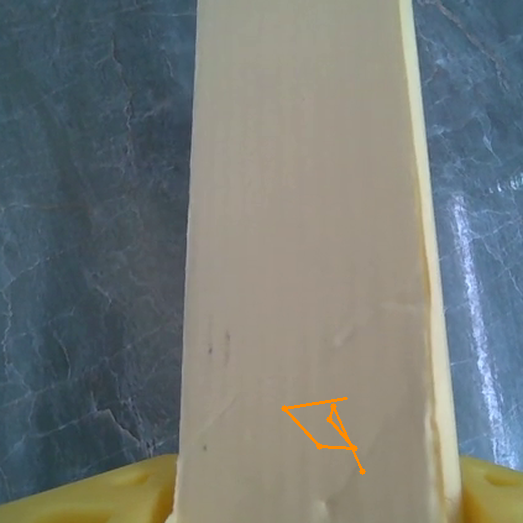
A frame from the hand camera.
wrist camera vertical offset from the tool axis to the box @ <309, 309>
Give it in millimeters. up: 39 mm
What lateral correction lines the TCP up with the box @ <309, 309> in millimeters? left: 1 mm
